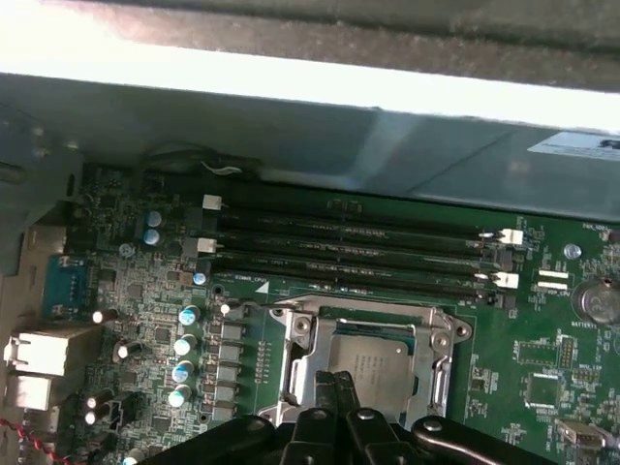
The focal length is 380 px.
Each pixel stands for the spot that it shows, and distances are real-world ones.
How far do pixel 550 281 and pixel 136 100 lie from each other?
20.3 centimetres

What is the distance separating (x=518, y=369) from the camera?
0.637ft

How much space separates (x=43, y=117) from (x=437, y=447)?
15.5cm

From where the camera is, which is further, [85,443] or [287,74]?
[85,443]

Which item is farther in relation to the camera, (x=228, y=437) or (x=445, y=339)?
(x=445, y=339)

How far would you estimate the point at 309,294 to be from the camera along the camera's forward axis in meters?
0.19

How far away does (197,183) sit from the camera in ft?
0.65

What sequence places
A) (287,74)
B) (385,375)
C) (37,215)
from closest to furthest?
(287,74) → (37,215) → (385,375)

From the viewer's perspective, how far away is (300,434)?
9.4cm

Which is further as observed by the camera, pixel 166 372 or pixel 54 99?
pixel 166 372

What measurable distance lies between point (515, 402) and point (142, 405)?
0.19 metres

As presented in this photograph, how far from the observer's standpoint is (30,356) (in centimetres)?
16.8

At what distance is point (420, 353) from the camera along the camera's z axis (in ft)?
0.61

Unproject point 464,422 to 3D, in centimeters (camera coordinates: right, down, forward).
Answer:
(7.9, 9.5, 19.4)

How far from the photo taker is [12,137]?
0.403 feet

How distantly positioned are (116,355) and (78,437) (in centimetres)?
4.4

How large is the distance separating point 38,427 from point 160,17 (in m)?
0.21

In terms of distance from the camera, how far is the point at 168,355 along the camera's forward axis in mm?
197

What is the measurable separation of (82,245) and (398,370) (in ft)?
0.55

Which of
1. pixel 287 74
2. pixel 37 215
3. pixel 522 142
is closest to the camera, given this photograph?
pixel 287 74

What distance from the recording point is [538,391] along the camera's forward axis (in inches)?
7.63

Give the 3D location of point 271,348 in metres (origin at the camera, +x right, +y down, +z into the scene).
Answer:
(-0.020, 0.057, 0.196)

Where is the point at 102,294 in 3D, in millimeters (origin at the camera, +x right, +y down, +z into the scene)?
(-108, 30, 198)
